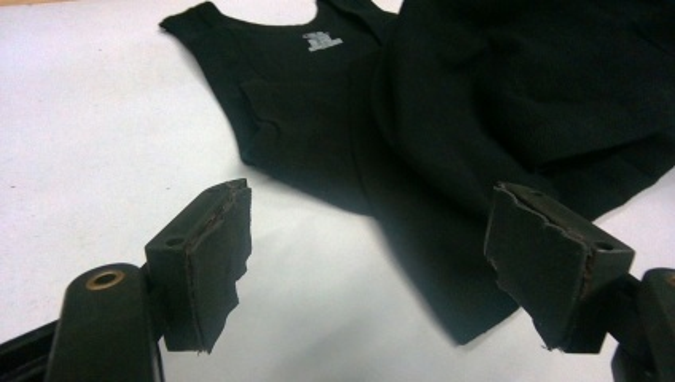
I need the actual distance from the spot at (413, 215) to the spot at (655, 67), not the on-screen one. 18.0 centimetres
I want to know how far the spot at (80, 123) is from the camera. 20.3 centimetres
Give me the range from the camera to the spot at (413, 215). 17.2 centimetres
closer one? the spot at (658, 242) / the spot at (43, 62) The spot at (658, 242)
